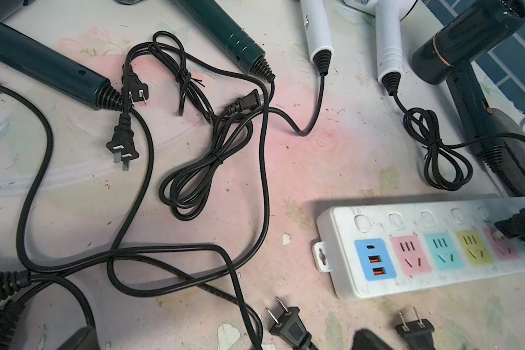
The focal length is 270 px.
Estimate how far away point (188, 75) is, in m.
0.277
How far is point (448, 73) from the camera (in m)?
0.404
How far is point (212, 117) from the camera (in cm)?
28.9
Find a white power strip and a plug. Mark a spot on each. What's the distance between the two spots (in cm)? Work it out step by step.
White power strip: at (389, 249), depth ~ 24.3 cm
Plug: at (119, 145), depth ~ 23.1 cm
Offset across the image ~ 25.7 cm
Depth offset = 24.3 - 23.1 = 1.2 cm
Distance = sqrt(offset across the image**2 + depth offset**2) = sqrt(25.7**2 + 1.2**2) = 25.7 cm
